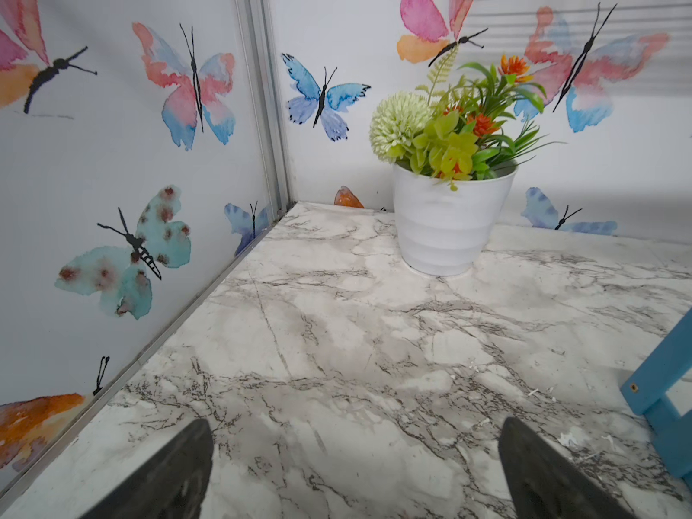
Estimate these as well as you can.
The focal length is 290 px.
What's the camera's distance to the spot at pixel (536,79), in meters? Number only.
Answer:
0.373
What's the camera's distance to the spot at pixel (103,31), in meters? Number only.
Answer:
0.273
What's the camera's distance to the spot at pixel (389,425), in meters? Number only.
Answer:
0.209
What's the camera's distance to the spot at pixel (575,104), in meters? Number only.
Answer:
0.375
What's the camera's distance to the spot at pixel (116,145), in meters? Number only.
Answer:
0.293
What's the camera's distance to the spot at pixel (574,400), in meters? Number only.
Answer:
0.218
